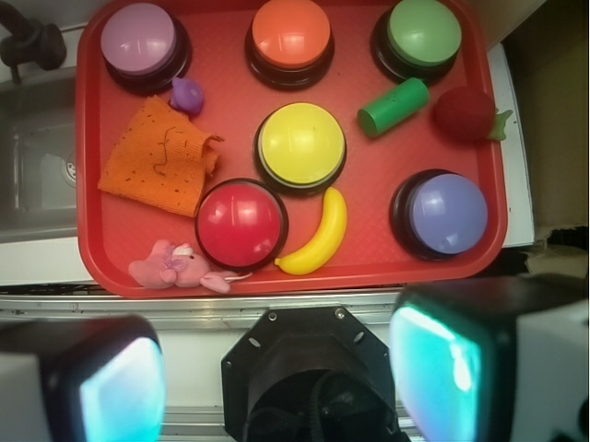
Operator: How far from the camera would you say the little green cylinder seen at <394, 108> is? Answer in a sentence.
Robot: Seen from the camera, the little green cylinder seen at <394, 108> lies at a depth of 27.4 cm.
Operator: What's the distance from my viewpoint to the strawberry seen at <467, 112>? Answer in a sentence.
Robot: In this image, the depth of the strawberry seen at <467, 112> is roughly 26.4 cm.
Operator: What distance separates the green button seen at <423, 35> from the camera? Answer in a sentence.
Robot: In camera coordinates, the green button seen at <423, 35> has a depth of 27.2 cm.
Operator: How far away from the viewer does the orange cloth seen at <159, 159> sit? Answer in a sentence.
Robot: As far as I can tell, the orange cloth seen at <159, 159> is 26.8 cm from the camera.
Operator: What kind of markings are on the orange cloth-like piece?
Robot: Dark specks and a squiggly dark line
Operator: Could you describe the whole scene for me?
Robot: Looking down, there is a red tray with six round buttons on dark bases, in different colours, along with a toy banana, a pink plush, a green cylinder, an orange cloth-like piece and a few other small things. A metal sink with a dark faucet is on the left. Dark gripper parts with glowing blue-green surfaces fill the bottom of the view.
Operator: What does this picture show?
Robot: A red tray beside a sink holds colourful round buttons and a handful of small toys and other objects, seen from above with gripper parts in the foreground.
